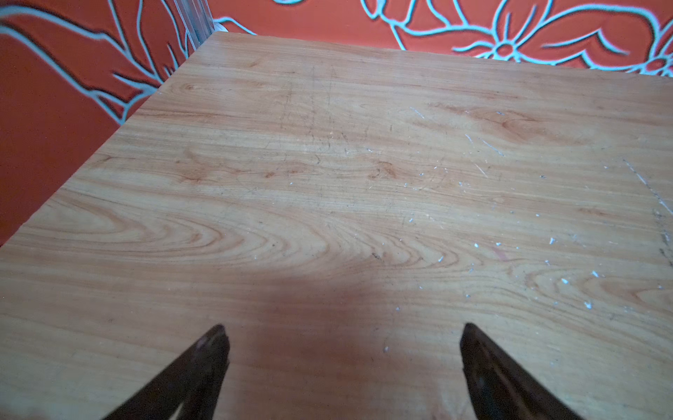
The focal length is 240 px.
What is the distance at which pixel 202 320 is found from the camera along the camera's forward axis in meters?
0.155

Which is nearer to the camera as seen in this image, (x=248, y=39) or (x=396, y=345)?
(x=396, y=345)

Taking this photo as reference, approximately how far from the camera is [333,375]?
0.461 ft

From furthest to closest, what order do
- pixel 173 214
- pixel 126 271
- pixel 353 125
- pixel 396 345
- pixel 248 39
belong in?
pixel 248 39
pixel 353 125
pixel 173 214
pixel 126 271
pixel 396 345

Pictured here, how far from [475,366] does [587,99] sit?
0.403 metres

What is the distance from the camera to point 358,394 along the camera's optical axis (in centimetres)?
13.6

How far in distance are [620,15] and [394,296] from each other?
1.646 feet

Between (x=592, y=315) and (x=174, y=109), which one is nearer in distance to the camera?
(x=592, y=315)

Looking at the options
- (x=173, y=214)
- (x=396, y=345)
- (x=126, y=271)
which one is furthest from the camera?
(x=173, y=214)

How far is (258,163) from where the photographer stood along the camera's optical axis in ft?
0.763

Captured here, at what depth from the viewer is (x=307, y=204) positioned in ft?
0.681

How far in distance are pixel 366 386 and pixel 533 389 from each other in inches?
3.98

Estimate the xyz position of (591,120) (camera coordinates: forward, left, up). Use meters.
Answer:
(0.285, -0.302, 0.092)

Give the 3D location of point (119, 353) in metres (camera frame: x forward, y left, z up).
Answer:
(0.143, 0.136, -0.086)

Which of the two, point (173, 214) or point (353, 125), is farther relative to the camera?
point (353, 125)

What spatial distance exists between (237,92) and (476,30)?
371 mm

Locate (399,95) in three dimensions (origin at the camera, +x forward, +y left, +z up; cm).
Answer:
(30.6, -7.3, 12.9)

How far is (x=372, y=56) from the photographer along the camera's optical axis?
361mm

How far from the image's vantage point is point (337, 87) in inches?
12.28

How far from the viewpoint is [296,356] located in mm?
145

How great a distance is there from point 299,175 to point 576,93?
0.387m

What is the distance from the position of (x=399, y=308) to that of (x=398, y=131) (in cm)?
17.7

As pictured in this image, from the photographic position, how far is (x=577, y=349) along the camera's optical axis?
15.1cm
